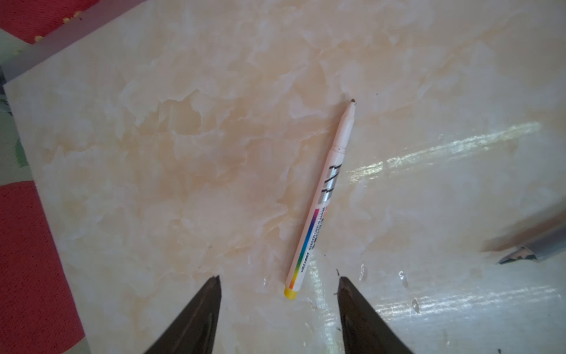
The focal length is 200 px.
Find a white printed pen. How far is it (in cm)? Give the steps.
Position in the image: (321, 199)
Endpoints: (288, 298), (354, 100)
Size in pixels = sqrt((354 - 288)^2 + (298 - 100)^2) = 209 px
Real size ≈ 13.1 cm
Distance = focal length * real size / size in pixels = 200 * 13.1 / 209 = 12.5 cm
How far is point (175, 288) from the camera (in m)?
0.168
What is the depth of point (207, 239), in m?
0.158
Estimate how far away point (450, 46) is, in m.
0.115
